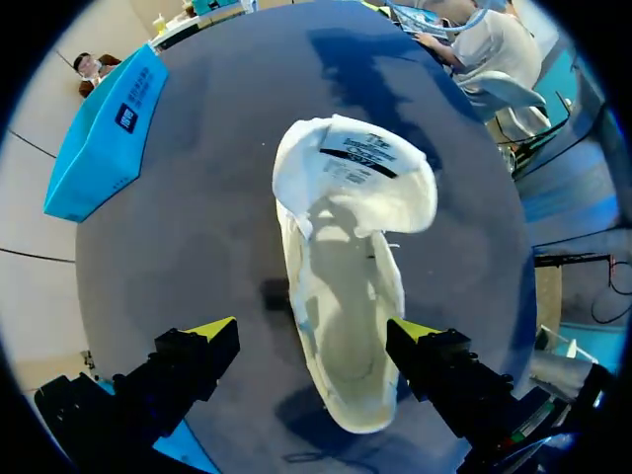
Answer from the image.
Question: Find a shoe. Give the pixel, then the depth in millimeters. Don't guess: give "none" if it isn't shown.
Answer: (346, 286), 216 mm

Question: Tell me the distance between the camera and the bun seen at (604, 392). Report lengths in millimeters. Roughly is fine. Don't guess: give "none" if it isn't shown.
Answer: none

